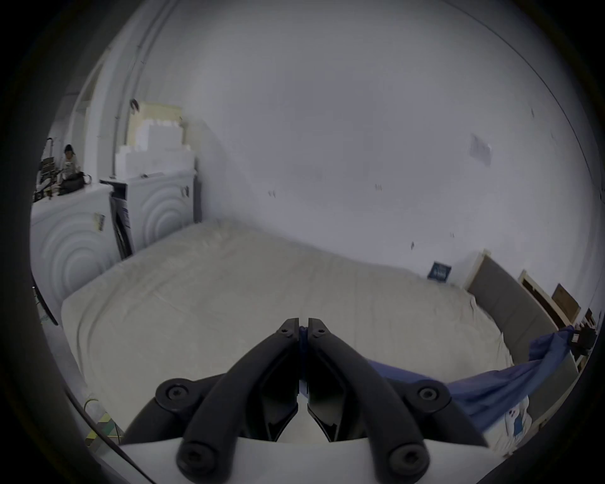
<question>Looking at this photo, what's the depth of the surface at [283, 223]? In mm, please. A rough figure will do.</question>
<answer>1190mm</answer>
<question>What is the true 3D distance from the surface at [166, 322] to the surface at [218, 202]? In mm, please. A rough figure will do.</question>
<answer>1041mm</answer>
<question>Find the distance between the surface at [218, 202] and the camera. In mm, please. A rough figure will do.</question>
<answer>1259mm</answer>
